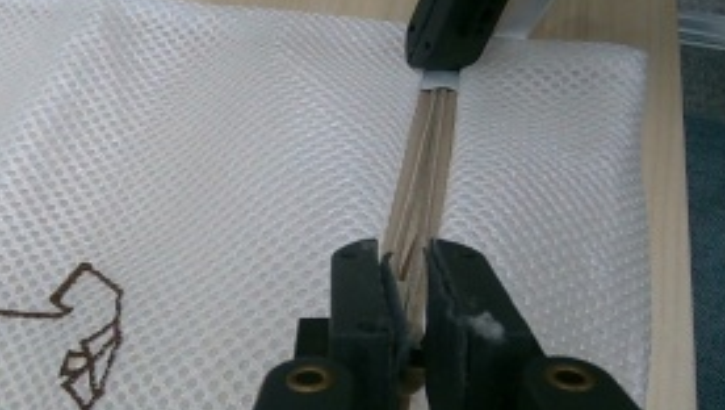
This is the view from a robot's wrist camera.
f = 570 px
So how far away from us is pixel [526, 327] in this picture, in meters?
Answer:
0.078 meters
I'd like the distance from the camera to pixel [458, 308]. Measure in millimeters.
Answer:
83 millimeters
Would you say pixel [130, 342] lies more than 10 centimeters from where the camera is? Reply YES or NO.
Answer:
YES
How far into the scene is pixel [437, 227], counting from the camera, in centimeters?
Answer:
16.9 centimeters
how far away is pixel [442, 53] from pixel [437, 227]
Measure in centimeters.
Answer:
6.7 centimeters
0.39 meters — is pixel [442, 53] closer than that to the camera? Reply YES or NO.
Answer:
YES
